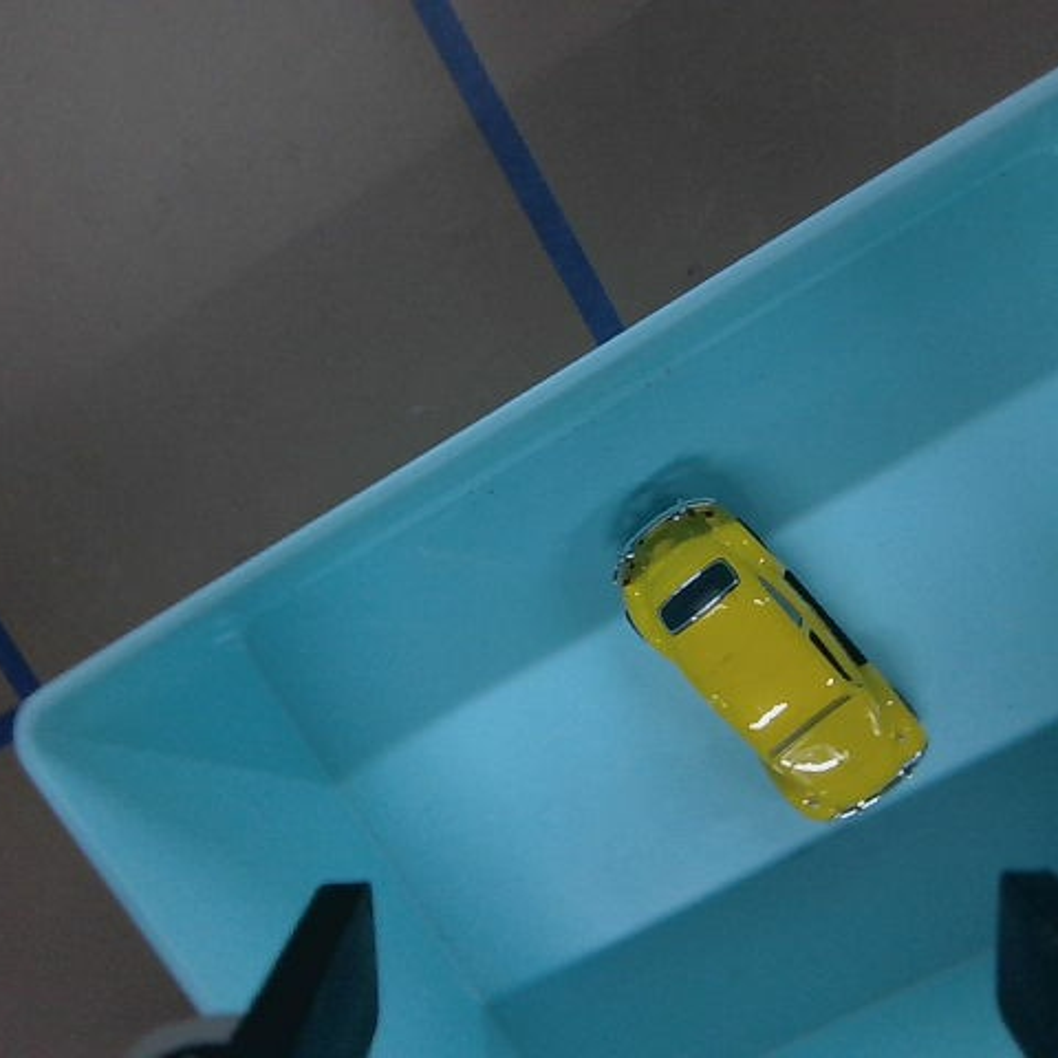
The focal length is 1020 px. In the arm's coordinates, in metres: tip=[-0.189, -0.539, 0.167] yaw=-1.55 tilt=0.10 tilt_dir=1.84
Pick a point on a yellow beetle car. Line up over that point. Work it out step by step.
Yellow beetle car: pixel (715, 600)
Going straight down, the gripper lands at: (692, 679)
Error right in the picture ~ 0.006 m
Error up in the picture ~ 0.024 m
Picture right, in the arm's axes = (cos(yaw), sin(yaw)) = (cos(-1.55), sin(-1.55)) = (0.021, -1.000)
Picture up, in the arm's axes = (-sin(yaw), cos(yaw)) = (1.000, 0.021)
Move = error right * picture right + error up * picture up = 0.006 * (0.021, -1.000) + 0.024 * (1.000, 0.021) = (0.024, -0.005) m
Target = tip + move = (-0.189, -0.539) + (0.024, -0.005) = (-0.165, -0.544) m
Distance to move = sqrt(0.024**2 + (-0.005)**2) = 0.025 m
Lined up before moving (within 0.02 m)? 0.025 >= 0.02, so no
